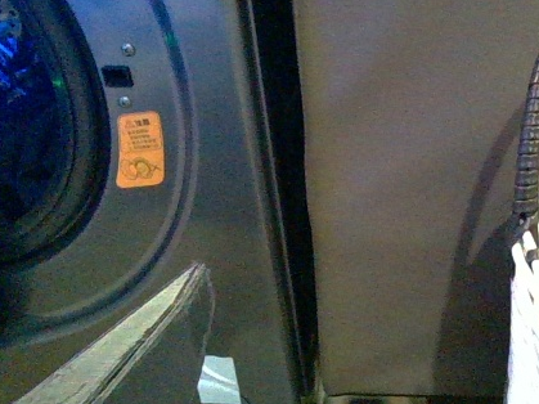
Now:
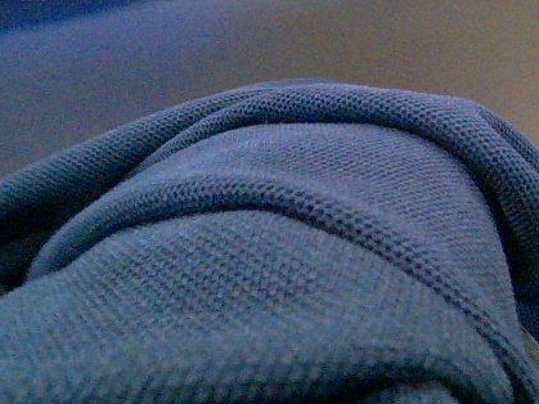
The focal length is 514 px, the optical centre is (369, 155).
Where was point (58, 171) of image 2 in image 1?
moved
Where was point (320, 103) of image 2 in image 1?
moved
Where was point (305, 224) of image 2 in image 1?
moved
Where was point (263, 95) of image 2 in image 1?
moved
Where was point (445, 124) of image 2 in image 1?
moved
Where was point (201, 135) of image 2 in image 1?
moved
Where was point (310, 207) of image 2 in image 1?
moved
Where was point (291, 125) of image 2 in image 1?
moved
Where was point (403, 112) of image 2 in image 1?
moved
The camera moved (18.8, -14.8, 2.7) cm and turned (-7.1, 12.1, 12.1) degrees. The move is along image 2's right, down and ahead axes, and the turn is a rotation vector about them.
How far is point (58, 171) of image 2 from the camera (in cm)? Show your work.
Same point in image 1: it moved, so can't triangulate
Depth ~ 8.3 cm
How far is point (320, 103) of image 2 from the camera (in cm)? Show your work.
Same point in image 1: it moved, so can't triangulate
Depth ~ 8.0 cm
